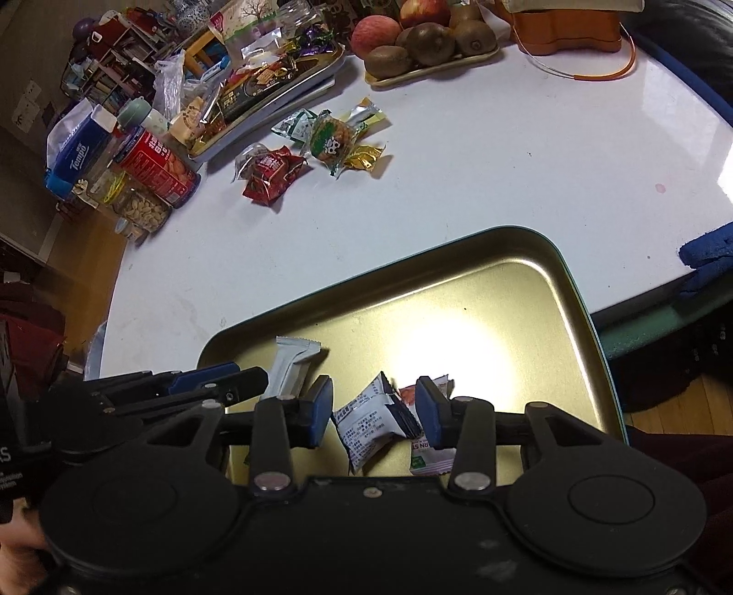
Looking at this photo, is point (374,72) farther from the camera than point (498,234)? Yes
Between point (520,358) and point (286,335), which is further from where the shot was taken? Point (286,335)
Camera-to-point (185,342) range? 14.5 inches
